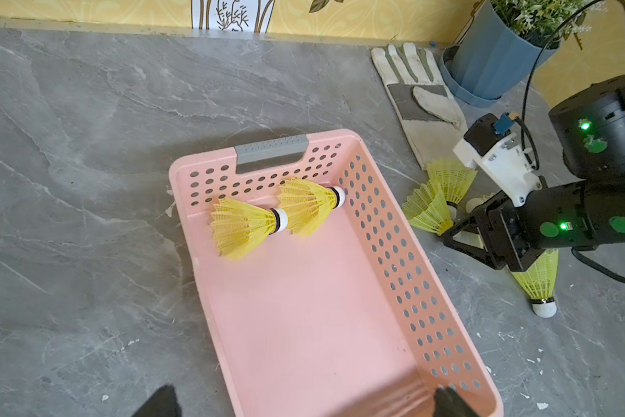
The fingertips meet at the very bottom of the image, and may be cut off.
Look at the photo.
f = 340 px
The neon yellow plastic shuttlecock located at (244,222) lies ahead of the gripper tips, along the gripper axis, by 9 in.
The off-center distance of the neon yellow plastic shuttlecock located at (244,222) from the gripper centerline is 2 in to the left.
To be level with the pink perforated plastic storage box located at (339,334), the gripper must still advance 8 in.
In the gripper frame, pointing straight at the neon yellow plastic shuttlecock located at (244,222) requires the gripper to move down.
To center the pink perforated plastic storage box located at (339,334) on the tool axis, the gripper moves 2 in to the right and 7 in down.
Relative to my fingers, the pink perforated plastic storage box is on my right.
